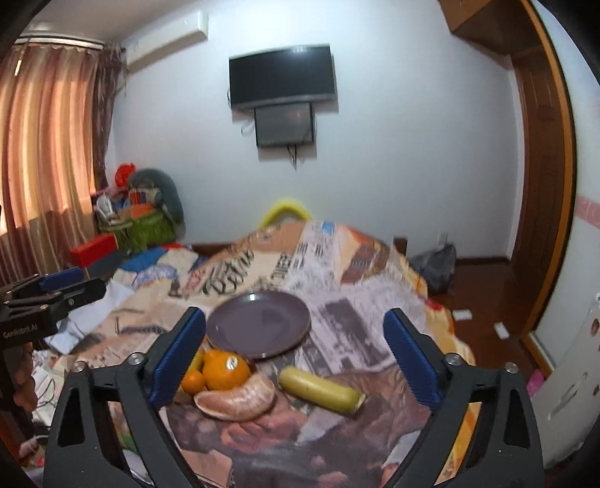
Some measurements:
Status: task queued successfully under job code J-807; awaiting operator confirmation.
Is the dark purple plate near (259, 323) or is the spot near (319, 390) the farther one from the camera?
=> dark purple plate
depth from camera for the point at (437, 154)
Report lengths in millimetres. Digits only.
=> 1363
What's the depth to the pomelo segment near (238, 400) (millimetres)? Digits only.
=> 231
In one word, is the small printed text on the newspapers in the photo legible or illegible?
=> Illegible
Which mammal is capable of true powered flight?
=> The bat is the mammal capable of true powered flight.
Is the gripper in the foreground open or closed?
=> It is open.
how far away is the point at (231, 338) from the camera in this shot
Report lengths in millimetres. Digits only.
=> 379
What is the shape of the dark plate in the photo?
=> The dark plate is round.
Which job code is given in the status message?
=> The job code given is J-807.
